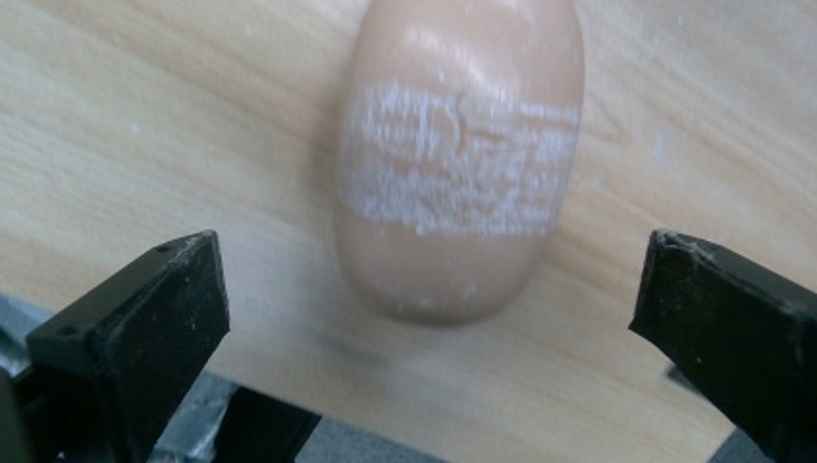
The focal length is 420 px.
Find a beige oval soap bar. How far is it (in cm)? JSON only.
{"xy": [467, 89], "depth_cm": 8.8}
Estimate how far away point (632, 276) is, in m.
0.132
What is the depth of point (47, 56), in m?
0.108
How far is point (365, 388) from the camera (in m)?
0.139
